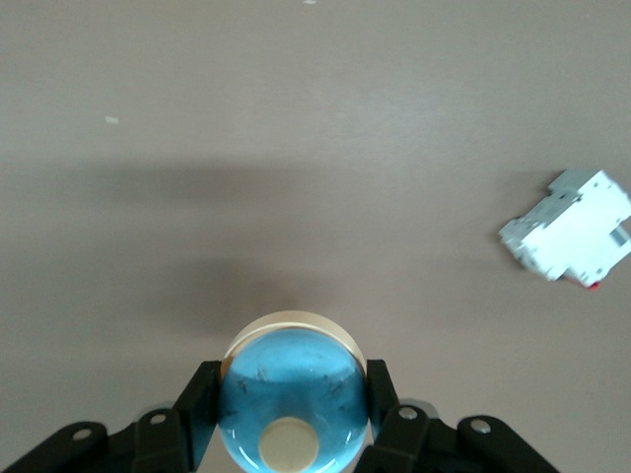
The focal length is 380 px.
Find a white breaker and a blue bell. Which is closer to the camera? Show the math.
White breaker: at (570, 227), depth ≈ 27.5 cm
Blue bell: at (293, 387), depth ≈ 13.0 cm
Compare the depths: 13.0 < 27.5
Closer: blue bell
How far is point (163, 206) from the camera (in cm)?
29.5
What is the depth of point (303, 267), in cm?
31.0
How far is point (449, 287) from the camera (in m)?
0.32
